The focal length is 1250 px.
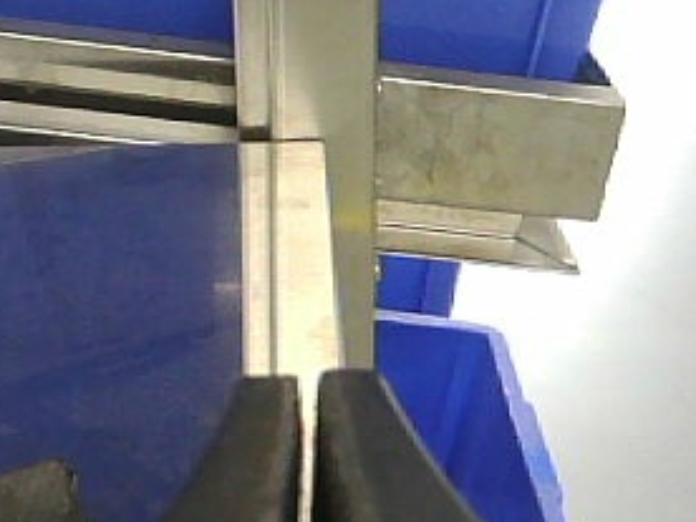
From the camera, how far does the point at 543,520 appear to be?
39.16 inches

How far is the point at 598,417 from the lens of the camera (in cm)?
186.7

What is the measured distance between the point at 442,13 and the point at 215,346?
28.8cm

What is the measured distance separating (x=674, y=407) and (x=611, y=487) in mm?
220

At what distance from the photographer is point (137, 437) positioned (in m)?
0.38

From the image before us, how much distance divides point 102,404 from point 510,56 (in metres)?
0.35

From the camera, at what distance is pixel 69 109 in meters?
0.59

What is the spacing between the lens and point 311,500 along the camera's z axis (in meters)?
0.11

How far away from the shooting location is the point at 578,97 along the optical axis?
63.0 cm

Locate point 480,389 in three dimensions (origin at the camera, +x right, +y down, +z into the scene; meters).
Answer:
(0.125, 0.121, 1.205)

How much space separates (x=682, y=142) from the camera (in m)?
2.67

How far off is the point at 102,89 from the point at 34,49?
0.04m

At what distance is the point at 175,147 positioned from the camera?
563 millimetres

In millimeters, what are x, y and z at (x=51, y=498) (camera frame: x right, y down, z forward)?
(-80, 63, 340)

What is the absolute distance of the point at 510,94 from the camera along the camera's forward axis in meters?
0.62

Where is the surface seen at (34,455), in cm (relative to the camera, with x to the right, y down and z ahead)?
(-9.3, 5.7, 37.4)

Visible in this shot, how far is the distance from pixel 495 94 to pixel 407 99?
0.146 feet

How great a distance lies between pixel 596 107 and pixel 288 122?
165 millimetres
